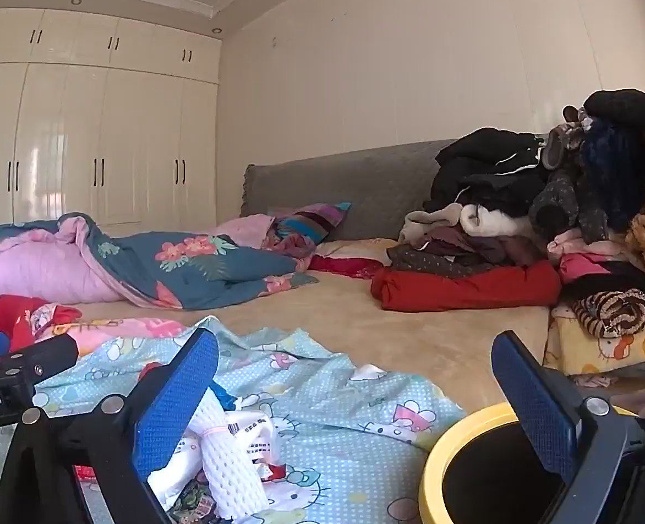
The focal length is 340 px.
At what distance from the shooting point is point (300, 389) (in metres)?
0.455

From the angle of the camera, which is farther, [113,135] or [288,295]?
[113,135]

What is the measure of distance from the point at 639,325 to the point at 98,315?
1460 mm

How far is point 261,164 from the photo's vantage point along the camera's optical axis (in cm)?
266.6

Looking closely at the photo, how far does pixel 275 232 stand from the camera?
5.907 ft

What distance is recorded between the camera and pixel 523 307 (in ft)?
2.515

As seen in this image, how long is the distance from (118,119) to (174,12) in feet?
3.615

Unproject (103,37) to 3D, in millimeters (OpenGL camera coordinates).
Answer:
(-2006, 1893, -2005)

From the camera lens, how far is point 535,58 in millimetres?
1218

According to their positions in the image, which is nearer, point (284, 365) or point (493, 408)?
point (493, 408)

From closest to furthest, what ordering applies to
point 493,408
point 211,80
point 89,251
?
1. point 493,408
2. point 89,251
3. point 211,80

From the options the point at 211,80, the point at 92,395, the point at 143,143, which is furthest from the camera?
the point at 211,80

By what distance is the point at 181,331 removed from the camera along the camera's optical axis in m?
0.695

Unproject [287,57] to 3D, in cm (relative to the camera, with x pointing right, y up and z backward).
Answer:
(-32.0, 162.2, -234.2)

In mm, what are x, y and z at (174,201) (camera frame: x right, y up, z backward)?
(-1366, 532, -2848)

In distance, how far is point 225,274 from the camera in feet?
3.436

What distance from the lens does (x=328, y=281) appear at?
1306 millimetres

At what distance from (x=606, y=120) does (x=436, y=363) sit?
80.2 centimetres

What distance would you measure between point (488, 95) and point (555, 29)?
55.8 centimetres

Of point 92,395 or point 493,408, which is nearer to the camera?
point 493,408

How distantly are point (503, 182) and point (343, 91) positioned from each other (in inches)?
59.51

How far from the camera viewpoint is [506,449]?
11.31 inches

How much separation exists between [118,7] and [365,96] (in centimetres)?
241.3
